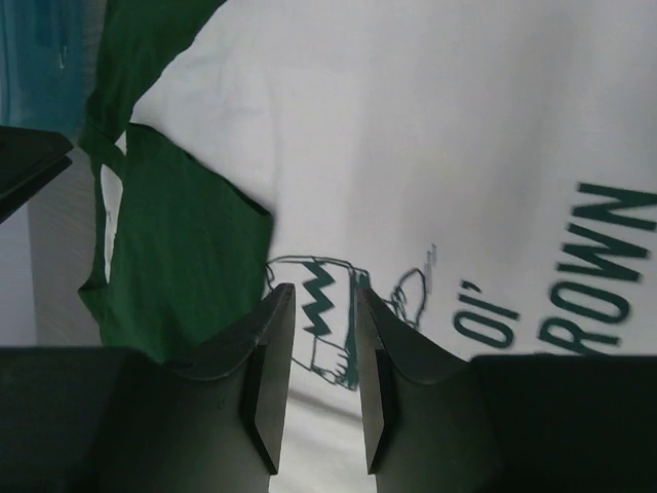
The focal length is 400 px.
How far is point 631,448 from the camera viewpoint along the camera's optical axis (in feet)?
0.10

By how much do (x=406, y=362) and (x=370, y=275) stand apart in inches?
6.08

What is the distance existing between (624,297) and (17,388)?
192 millimetres

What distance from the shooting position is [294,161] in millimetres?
252

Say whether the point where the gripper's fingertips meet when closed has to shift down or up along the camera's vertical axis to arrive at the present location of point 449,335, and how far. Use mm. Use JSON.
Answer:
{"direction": "down", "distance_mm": 28}

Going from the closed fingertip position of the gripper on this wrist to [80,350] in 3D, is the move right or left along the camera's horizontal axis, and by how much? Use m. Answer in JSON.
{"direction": "left", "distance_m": 0.019}

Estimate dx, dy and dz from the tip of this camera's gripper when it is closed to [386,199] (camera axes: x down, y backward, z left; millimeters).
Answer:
(-43, -68, -33)

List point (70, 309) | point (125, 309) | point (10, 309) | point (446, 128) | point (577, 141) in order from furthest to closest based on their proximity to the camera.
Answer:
point (10, 309) > point (70, 309) > point (125, 309) > point (446, 128) > point (577, 141)

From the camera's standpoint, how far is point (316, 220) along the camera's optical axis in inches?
9.75

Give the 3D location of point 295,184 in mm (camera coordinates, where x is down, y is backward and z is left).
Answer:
(-39, -254, 22)

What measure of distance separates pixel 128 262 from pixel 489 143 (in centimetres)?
34.3

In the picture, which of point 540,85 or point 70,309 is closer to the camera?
point 540,85

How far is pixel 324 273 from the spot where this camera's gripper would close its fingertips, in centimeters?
10.0

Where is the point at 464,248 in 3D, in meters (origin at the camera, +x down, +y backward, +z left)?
(0.001, -0.195, -0.065)

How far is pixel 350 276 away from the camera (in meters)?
0.24

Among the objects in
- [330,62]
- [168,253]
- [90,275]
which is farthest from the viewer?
[90,275]

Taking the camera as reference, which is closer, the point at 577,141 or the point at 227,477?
the point at 227,477

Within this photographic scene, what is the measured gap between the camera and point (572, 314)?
0.17m

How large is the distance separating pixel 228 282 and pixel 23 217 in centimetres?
45.5

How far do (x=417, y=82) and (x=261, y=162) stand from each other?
117 mm

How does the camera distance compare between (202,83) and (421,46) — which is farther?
(202,83)

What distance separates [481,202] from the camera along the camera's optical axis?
188 mm

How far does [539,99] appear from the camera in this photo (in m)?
0.17

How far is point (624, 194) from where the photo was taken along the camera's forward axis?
0.508ft

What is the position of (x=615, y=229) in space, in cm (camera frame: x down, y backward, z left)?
(-0.7, -15.8, -11.3)

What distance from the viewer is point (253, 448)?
0.240 ft

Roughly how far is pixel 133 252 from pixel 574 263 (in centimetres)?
35.9
